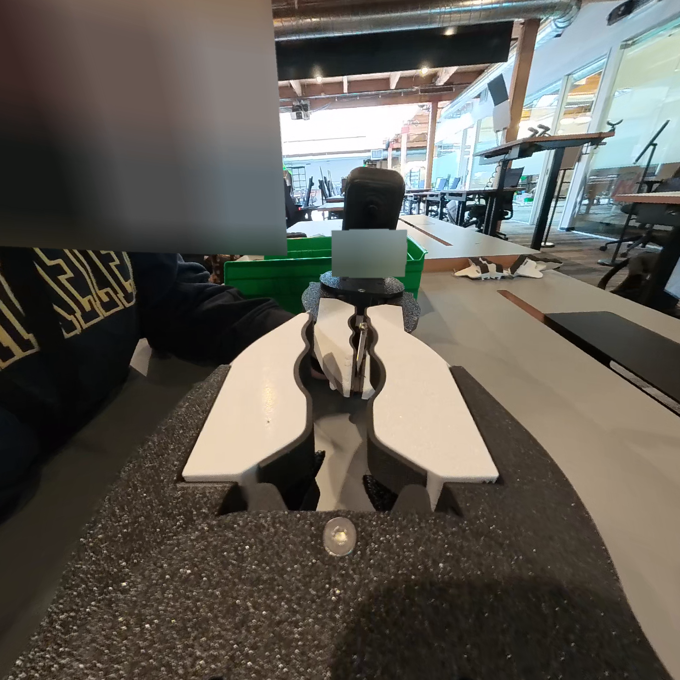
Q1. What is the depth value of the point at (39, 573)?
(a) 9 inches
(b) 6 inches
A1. (b)

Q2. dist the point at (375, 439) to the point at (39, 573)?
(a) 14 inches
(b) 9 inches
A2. (b)

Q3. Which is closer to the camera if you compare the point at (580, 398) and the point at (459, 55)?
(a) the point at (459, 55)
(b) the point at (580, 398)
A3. (b)

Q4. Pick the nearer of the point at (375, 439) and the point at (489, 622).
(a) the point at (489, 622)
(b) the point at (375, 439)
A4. (a)

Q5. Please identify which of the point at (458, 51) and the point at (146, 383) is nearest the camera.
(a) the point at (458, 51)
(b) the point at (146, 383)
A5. (b)

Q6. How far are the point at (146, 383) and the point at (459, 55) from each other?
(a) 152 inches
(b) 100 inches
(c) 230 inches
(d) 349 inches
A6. (c)

